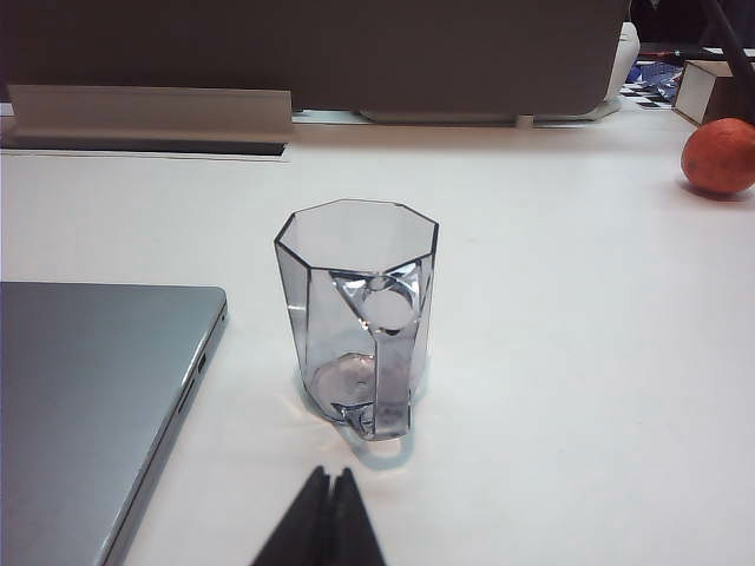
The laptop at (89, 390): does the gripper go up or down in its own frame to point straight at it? down
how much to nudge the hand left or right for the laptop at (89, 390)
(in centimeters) left by 14.9 centimeters
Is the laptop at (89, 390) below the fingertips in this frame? no
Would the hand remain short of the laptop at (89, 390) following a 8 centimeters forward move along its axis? yes
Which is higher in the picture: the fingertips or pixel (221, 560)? the fingertips
